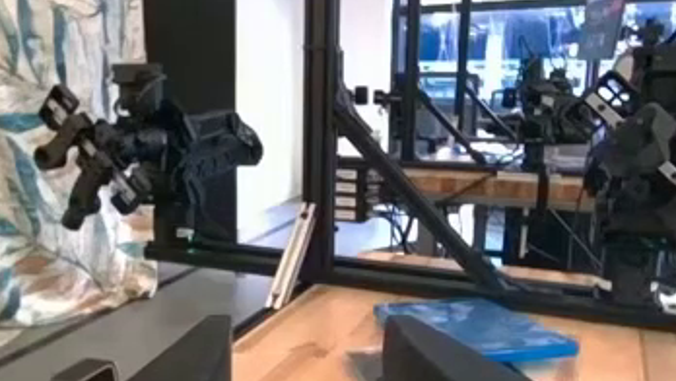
Q1. Please report the distance between the lens and the point at (628, 348). [cm]
A1. 64.9 cm

Q2. which of the point at (535, 366) and the point at (4, 65) does the camera see from farther away
A2. the point at (4, 65)

Q3. What's the distance from my viewpoint to the point at (86, 34), in cm?
A3. 248.8 cm

